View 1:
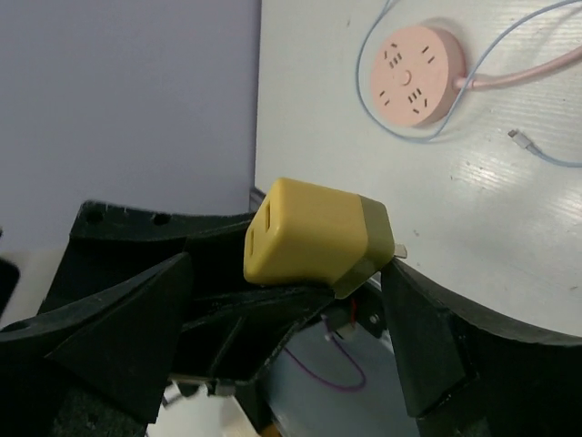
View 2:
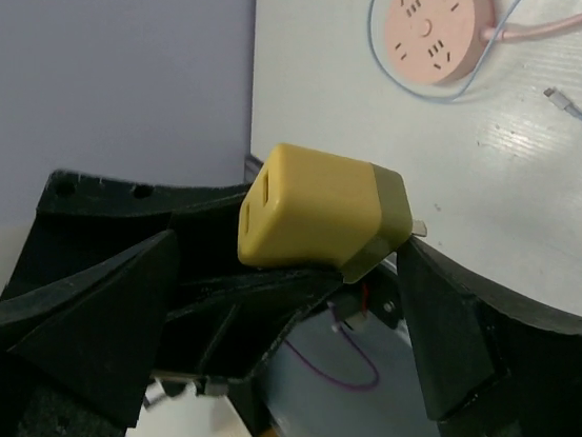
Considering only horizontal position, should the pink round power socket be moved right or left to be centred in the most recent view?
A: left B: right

A

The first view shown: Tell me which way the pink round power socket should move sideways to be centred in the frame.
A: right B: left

B

